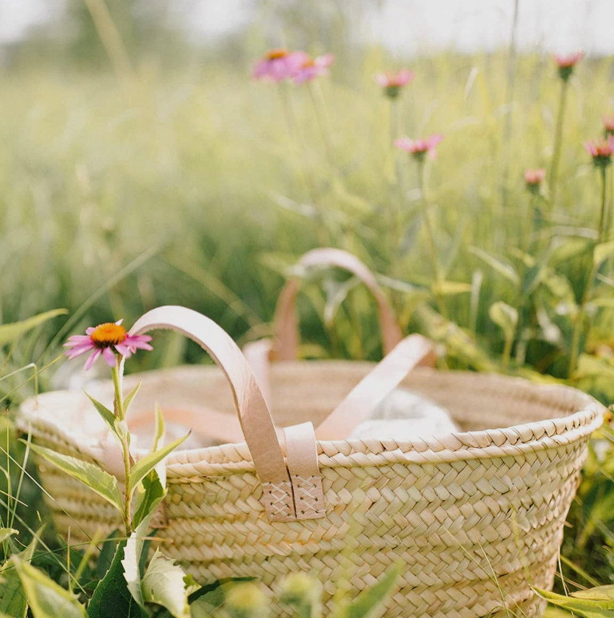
depth at the green stalk located at (590, 280) - 35.5 inches
the green flower stem located at (124, 447) z-depth - 26.8 inches
the green stalk located at (590, 280) aperture needed - 0.2 inches
the basket rim located at (375, 446) length - 17.0 inches
proximity winner the leather handle loop located at (241, 396) vs the white cloth in basket - the leather handle loop
